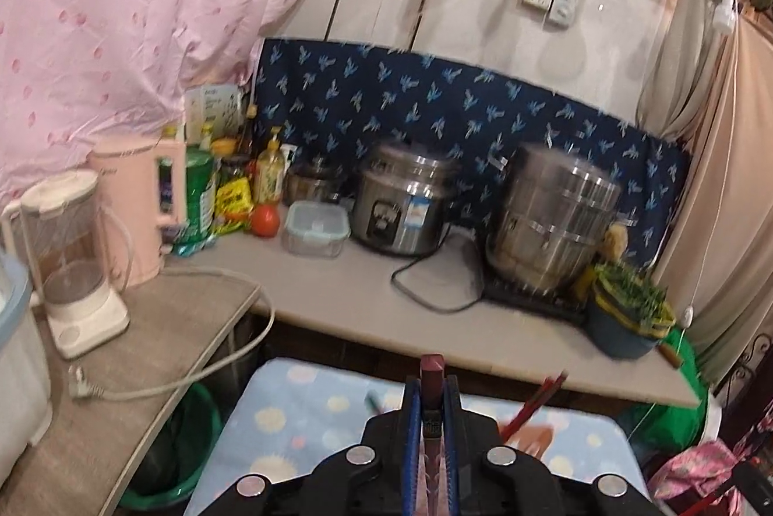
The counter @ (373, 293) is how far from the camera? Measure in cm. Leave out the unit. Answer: 72.9
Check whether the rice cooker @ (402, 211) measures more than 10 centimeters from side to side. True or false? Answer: true
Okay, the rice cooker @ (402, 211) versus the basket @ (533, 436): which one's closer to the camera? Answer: basket
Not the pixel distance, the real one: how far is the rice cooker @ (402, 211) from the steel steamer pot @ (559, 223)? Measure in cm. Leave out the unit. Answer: 35.2
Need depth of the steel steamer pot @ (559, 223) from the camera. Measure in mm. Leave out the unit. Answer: 719
